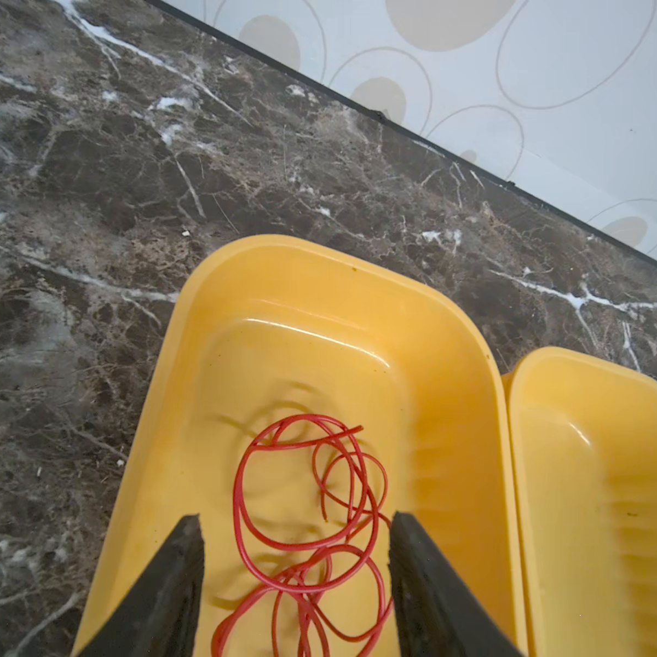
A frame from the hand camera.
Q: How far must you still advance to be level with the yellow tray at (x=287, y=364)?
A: It's 0.123 m.
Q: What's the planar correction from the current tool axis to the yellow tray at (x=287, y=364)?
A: It's 0.002 m left and 0.027 m down in the gripper's frame.
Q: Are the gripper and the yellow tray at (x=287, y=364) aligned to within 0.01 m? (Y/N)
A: N
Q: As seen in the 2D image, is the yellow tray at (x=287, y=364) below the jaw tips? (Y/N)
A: N.
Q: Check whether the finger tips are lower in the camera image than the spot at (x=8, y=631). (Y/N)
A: N.
